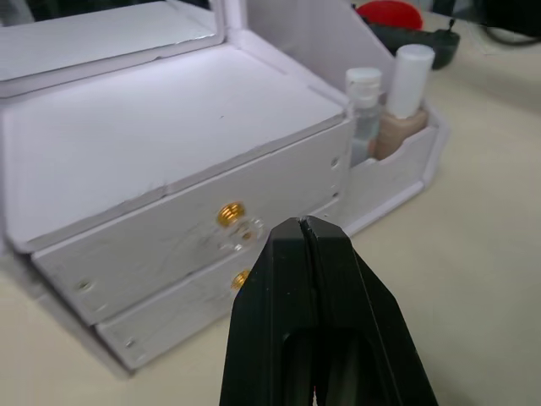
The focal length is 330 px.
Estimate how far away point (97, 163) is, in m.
0.147
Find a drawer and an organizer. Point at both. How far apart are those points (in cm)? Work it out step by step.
Drawer: pixel (119, 262), depth ≈ 13.7 cm
Organizer: pixel (113, 217), depth ≈ 12.5 cm
Offset across the image ≈ 1.9 cm
Depth offset = 13.7 - 12.5 = 1.2 cm
Total distance = √(offset across the image² + depth offset²) = √(1.9² + 1.2²) = 2.2 cm
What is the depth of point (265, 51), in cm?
21.6
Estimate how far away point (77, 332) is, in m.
0.144
